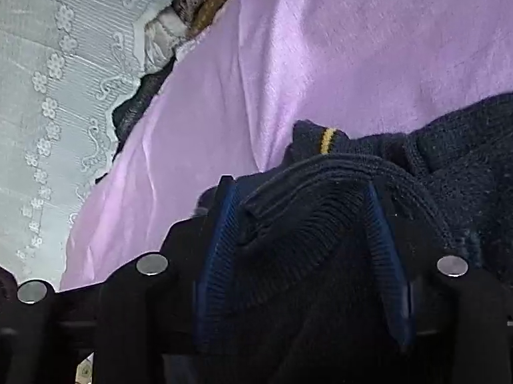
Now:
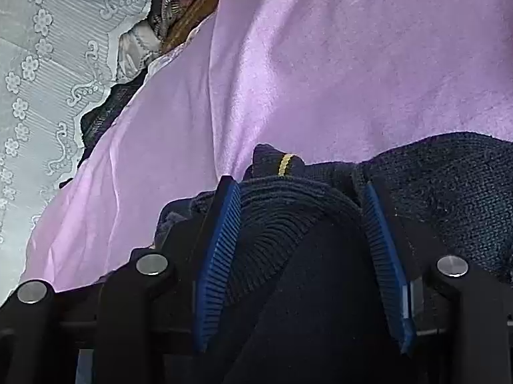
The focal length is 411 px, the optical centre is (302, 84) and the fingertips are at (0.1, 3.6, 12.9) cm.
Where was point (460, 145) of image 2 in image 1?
out of view
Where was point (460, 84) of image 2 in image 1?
out of view
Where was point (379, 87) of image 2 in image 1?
[424, 50]
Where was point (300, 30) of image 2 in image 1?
out of view
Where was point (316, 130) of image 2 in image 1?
[358, 101]
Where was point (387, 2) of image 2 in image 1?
out of view
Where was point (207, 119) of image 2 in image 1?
[241, 100]
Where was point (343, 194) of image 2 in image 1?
[399, 167]
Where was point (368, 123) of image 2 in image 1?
[414, 89]
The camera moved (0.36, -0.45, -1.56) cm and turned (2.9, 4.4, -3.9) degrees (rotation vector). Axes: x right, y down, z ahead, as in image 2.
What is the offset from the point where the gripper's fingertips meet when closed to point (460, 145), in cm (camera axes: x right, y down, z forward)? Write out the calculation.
In image 1: out of view, so can't triangulate
Depth ≈ 12.8 cm
Right of the camera ≈ 5.2 cm
Down from the camera ≈ 2.0 cm
From the fingertips = (right, down, depth) - fingertips = (5.2, 2.0, 12.8) - (0.1, 3.6, 12.9) = (5.1, -1.6, -0.1) cm
Is that point where the fingertips would close? no
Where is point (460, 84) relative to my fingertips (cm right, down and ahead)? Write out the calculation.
In image 1: out of view, so can't triangulate
Depth ≈ 16.2 cm
Right of the camera ≈ 6.6 cm
Down from the camera ≈ 0.0 cm
From the fingertips = (right, down, depth) - fingertips = (6.6, 0.0, 16.2) - (0.1, 3.6, 12.9) = (6.5, -3.6, 3.3) cm
Is that point where the fingertips would close? no
